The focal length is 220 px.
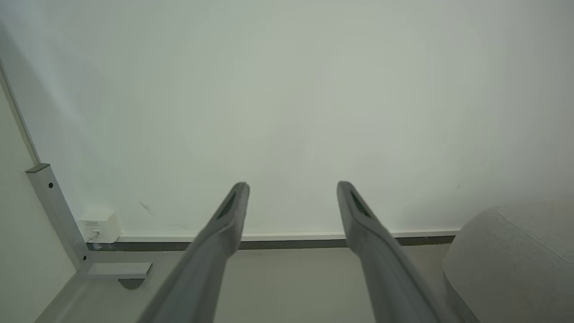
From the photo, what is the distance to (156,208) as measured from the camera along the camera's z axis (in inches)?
26.62

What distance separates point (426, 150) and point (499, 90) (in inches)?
10.21

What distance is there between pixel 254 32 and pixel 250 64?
2.77 inches

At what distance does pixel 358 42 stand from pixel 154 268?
0.875m

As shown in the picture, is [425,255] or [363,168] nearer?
[363,168]

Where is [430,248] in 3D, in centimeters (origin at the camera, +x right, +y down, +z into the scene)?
(54.0, 29.0, 80.9)

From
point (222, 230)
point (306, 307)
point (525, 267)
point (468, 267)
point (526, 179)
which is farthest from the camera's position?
point (526, 179)

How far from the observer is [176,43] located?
1.639ft

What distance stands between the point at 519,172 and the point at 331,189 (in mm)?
674

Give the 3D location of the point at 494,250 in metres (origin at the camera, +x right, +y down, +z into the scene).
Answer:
(0.450, 0.173, 0.452)

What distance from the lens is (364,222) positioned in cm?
7.8

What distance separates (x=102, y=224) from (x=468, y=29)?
45.25 inches

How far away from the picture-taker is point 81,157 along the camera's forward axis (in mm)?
589

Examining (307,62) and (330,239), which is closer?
(307,62)

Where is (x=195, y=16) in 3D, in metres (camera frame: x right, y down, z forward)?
(-0.209, -0.352, 0.480)

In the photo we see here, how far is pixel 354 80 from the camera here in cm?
56.3

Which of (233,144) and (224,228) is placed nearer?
(224,228)

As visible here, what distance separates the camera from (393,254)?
0.213 ft

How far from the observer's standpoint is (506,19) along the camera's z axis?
518 millimetres

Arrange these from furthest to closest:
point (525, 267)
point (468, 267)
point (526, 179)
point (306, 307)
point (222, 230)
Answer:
point (526, 179) → point (306, 307) → point (468, 267) → point (525, 267) → point (222, 230)

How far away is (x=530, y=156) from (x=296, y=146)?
804mm

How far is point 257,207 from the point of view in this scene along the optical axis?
2.309ft

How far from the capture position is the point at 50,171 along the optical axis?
0.460 metres
